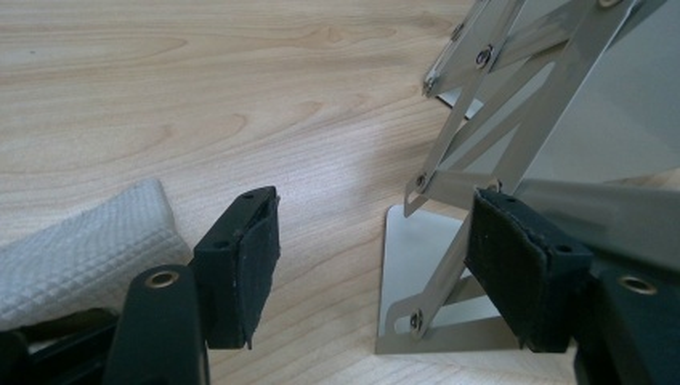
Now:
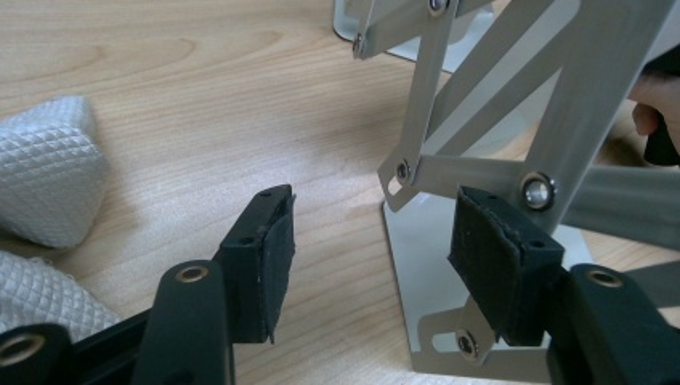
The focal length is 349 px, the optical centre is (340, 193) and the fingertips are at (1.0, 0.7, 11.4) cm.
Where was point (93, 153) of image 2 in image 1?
[178, 243]
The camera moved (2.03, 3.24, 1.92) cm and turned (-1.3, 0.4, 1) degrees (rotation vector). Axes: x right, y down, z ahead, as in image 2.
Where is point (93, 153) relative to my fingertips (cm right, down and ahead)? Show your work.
Match in image 1: (178, 243)
Lens distortion: small
With the camera's turn undone = (178, 243) rotated by (1.3, -0.4, -1) degrees = (176, 238)
Shift in y = 238 - 153 = 85 px
Pixels from centre = 238 - 193 = 45 px
Depth = (focal length * move down - pixels from centre * move ahead) / shift = (349 * 3.24 - 45 * 1.92) / 85 = (1130.76 - 86.4) / 85 = 1044.36 / 85 = 12.3 cm
Right of the camera = (x - centre x) * depth / focal length = (93 - 340) * 12.3 / 349 = -8.7 cm
Down from the camera = (y - centre y) * depth / focal length = (153 - 193) * 12.3 / 349 = -1.4 cm
From the fingertips = (right, down, depth) - fingertips = (-8.7, -1.4, 12.3) - (1.0, 0.7, 11.4) = (-9.7, -2.1, 0.9) cm
Between the fingers? no
